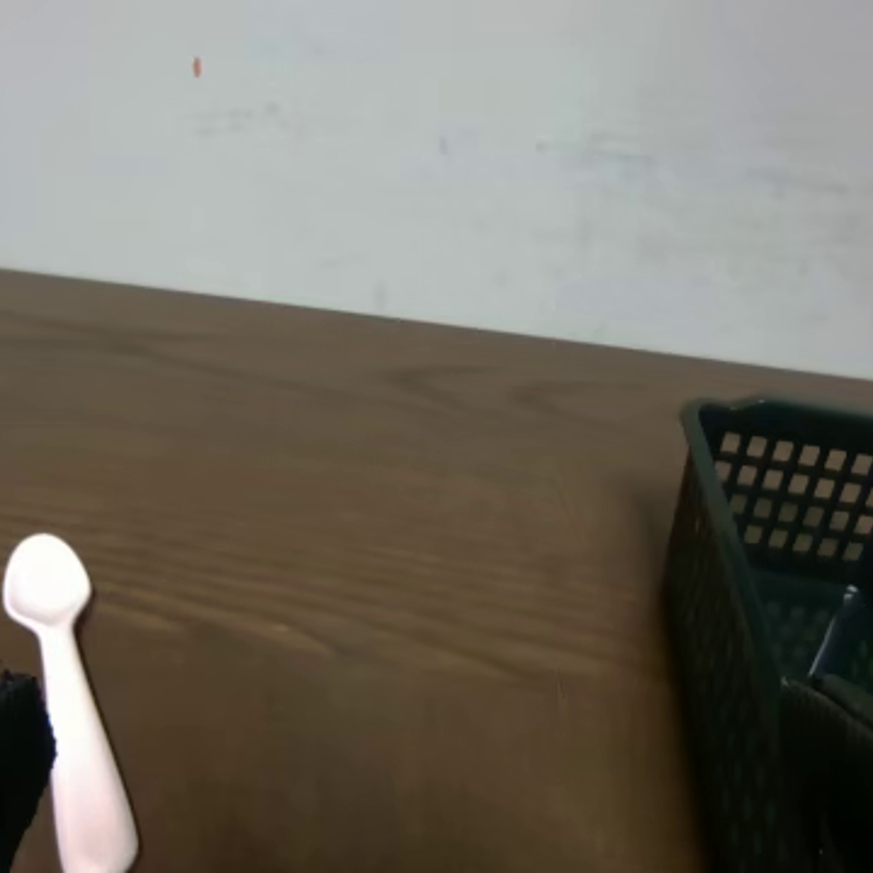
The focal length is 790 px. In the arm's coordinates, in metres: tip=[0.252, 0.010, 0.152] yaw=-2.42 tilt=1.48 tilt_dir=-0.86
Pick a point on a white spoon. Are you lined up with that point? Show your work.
White spoon: at (47, 590)
Spot straight below the gripper: below the image
Gap right in the image ≈ -0.130 m
Gap up in the image ≈ 0.181 m
Image right, in the arm's axes = (cos(yaw), sin(yaw)) = (cos(-2.42), sin(-2.42)) = (-0.751, -0.661)
Image up, in the arm's axes = (-sin(yaw), cos(yaw)) = (0.661, -0.751)
Move = gap right × image right + gap up × image up = -0.130 × (-0.751, -0.661) + 0.181 × (0.661, -0.751) = (0.217, -0.050) m
Target = tip + move = (0.252, 0.010) + (0.217, -0.050) = (0.469, -0.040) m
Distance to move = √(0.217² + (-0.050)²) = 0.223 m
Lined up (within 0.02 m)? 0.223 ≥ 0.02, so no
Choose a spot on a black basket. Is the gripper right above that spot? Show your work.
Black basket: at (862, 571)
Spot straight below the gripper: below the image
Gap right in the image ≈ 0.241 m
Gap up in the image ≈ 0.228 m
Image right, in the arm's axes = (cos(yaw), sin(yaw)) = (cos(-2.42), sin(-2.42)) = (-0.751, -0.661)
Image up, in the arm's axes = (-sin(yaw), cos(yaw)) = (0.661, -0.751)
Move = gap right × image right + gap up × image up = 0.241 × (-0.751, -0.661) + 0.228 × (0.661, -0.751) = (-0.030, -0.331) m
Target = tip + move = (0.252, 0.010) + (-0.030, -0.331) = (0.222, -0.321) m
Distance to move = √((-0.030)² + (-0.331)²) = 0.332 m
Lined up (within 0.02 m)? 0.332 ≥ 0.02, so no
